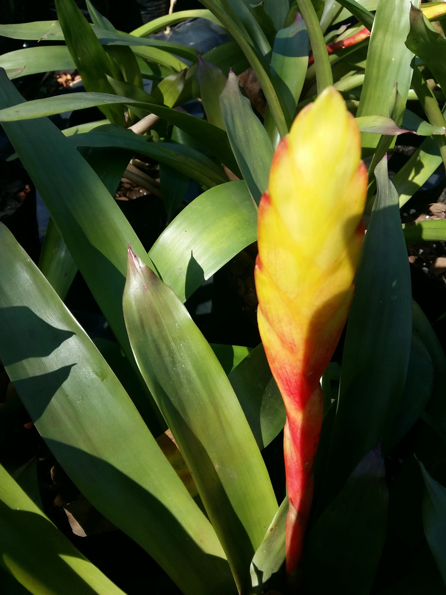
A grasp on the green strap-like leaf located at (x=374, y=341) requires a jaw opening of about 37 millimetres.
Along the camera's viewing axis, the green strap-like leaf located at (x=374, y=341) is 335 millimetres out.
